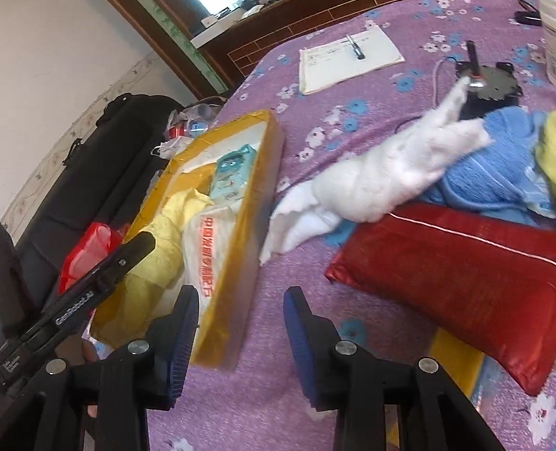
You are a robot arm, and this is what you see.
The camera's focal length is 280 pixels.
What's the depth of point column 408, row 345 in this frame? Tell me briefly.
Roughly 14.6 centimetres.

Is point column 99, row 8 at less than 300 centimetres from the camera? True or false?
true

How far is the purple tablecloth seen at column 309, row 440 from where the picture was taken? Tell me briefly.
Close to 13.6 centimetres.

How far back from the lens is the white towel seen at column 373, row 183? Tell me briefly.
Depth: 15.3 centimetres.

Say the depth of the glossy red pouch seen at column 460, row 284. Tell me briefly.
Around 11.5 centimetres.

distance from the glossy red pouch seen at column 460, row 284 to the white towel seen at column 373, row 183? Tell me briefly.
Straight line: 7.4 centimetres.

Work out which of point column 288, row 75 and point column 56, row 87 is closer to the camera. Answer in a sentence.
It's point column 288, row 75.

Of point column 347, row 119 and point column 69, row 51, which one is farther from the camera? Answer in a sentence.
Point column 69, row 51 is deeper.

